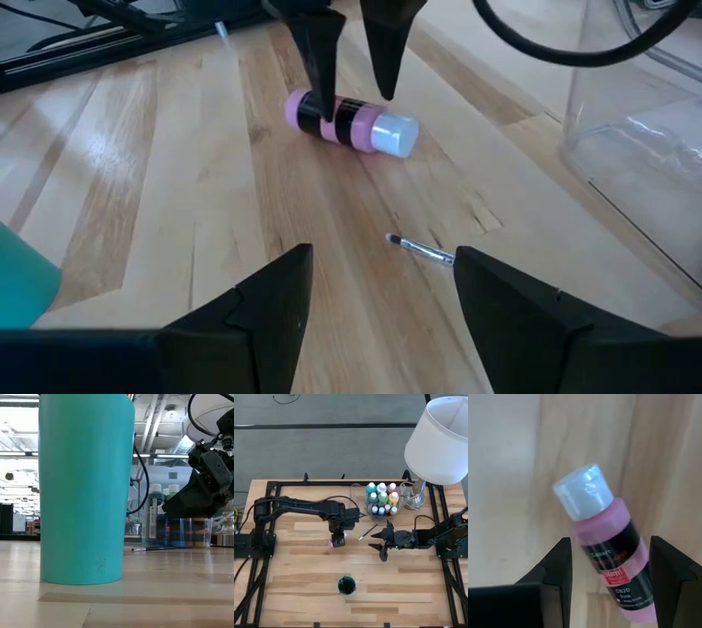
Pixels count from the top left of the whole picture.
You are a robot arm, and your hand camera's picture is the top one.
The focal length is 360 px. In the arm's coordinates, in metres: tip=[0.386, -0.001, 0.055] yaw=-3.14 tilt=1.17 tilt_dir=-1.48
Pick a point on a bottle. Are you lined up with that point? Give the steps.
Bottle: at (350, 121)
Spot straight below the gripper: (404, 351)
Error right in the image ≈ -0.019 m
Error up in the image ≈ 0.141 m
Image right, in the arm's axes = (cos(yaw), sin(yaw)) = (cos(-3.14), sin(-3.14)) = (-1.000, -0.002)
Image up, in the arm's axes = (-sin(yaw), cos(yaw)) = (0.002, -1.000)
Move = error right × image right + error up × image up = -0.019 × (-1.000, -0.002) + 0.141 × (0.002, -1.000) = (0.019, -0.141) m
New position = tip + move = (0.386, -0.001) + (0.019, -0.141) = (0.405, -0.142) m
Length of the move = √(0.019² + (-0.141)²) = 0.142 m
Lined up (within 0.02 m)? 0.142 ≥ 0.02, so no
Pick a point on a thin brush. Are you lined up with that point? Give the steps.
Thin brush: at (422, 251)
Spot straight below the gripper: (404, 351)
Error right in the image ≈ 0.015 m
Error up in the image ≈ 0.052 m
Image right, in the arm's axes = (cos(yaw), sin(yaw)) = (cos(-3.14), sin(-3.14)) = (-1.000, -0.002)
Image up, in the arm's axes = (-sin(yaw), cos(yaw)) = (0.002, -1.000)
Move = error right × image right + error up × image up = 0.015 × (-1.000, -0.002) + 0.052 × (0.002, -1.000) = (-0.015, -0.052) m
New position = tip + move = (0.386, -0.001) + (-0.015, -0.052) = (0.371, -0.053) m
Length of the move = √((-0.015)² + (-0.052)²) = 0.054 m
Lined up (within 0.02 m)? 0.054 ≥ 0.02, so no
